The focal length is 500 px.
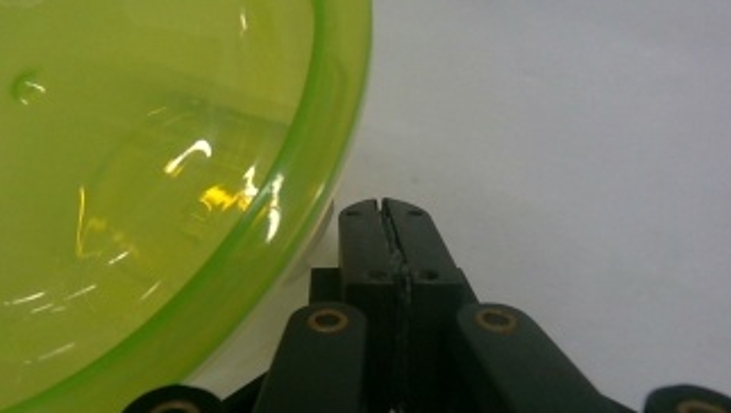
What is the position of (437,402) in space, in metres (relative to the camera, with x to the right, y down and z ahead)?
(0.011, 0.031, 0.078)

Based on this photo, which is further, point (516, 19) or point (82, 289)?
point (516, 19)

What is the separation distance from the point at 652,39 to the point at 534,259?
0.073 m

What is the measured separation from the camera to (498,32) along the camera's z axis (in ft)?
0.476

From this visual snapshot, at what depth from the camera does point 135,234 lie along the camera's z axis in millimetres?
116

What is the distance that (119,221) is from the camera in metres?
0.118

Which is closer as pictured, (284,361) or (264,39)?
(284,361)

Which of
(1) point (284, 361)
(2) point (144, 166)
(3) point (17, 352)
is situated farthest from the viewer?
(2) point (144, 166)

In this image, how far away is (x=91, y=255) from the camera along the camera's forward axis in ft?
0.375

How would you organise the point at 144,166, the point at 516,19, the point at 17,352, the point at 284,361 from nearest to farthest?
the point at 284,361 < the point at 17,352 < the point at 144,166 < the point at 516,19

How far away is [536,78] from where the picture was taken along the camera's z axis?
0.139m

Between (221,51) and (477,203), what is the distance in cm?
8.5

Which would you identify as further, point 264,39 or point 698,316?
point 264,39

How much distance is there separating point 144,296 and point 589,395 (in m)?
0.090

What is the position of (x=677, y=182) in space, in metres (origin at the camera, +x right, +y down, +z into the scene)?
(0.077, -0.006, 0.126)

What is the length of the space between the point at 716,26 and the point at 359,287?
0.433 feet

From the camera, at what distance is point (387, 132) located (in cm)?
13.6

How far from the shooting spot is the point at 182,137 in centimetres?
12.8

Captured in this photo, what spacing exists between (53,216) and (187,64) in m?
0.056

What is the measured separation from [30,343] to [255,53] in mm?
92

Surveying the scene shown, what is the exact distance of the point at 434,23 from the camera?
14.8 centimetres

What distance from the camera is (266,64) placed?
0.137 m

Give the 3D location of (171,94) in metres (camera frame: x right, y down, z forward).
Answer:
(-0.055, -0.032, 0.136)
